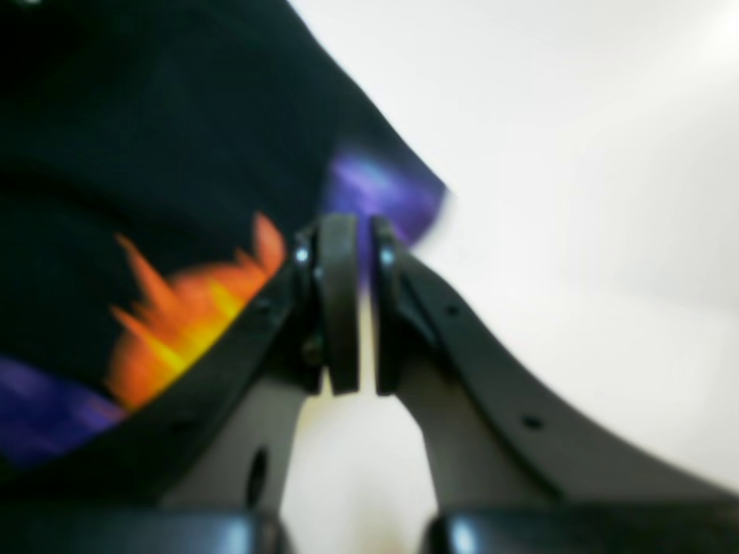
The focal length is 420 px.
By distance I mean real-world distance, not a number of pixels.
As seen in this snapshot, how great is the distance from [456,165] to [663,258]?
0.140 meters

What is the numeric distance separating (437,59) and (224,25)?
0.394 ft

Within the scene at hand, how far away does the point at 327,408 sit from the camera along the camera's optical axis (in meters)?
0.199

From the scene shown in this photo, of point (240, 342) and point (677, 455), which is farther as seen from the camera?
point (677, 455)

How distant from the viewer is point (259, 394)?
0.227ft

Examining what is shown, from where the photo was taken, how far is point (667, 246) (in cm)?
26.1

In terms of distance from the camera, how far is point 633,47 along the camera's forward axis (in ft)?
0.937

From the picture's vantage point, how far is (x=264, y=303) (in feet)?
0.284

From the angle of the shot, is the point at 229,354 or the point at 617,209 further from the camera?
the point at 617,209

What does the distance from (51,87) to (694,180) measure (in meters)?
0.372

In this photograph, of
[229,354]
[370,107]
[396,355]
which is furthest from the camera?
[370,107]

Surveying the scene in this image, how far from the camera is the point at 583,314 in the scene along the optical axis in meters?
0.239

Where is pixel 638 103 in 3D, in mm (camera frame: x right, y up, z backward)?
(175, 113, -277)

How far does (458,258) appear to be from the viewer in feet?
0.752

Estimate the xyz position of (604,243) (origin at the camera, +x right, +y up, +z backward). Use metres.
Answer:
(0.138, 0.020, -0.251)

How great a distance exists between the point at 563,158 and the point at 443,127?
76mm

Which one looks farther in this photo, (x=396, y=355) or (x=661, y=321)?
(x=661, y=321)

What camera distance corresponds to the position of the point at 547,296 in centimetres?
23.6

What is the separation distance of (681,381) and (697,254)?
80mm

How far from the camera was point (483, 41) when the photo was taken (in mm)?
260

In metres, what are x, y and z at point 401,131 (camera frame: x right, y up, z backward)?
(0.018, 0.080, -0.235)

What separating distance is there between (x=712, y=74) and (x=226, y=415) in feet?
1.273

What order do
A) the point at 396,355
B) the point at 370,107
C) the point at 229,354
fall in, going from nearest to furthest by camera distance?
1. the point at 229,354
2. the point at 396,355
3. the point at 370,107
